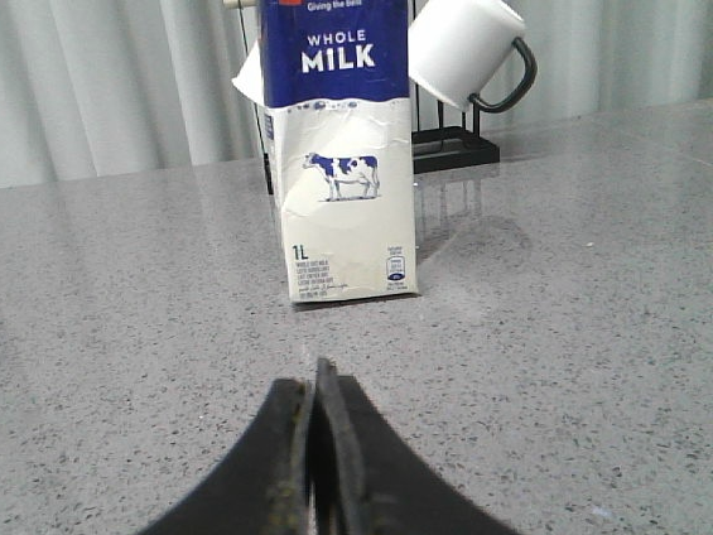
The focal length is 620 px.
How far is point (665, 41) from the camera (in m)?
0.74
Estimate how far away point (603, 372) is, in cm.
26.6
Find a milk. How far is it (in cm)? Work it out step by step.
Pixel: (341, 152)
Endpoints: (270, 151), (410, 146)
Span in pixels = √((410 − 270)² + (151 − 146)²) = 140 px
True span ≈ 7.3 cm
Depth = focal length × true span ÷ span in pixels = 620 × 7.3 ÷ 140 = 32.3 cm
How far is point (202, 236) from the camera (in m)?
0.50
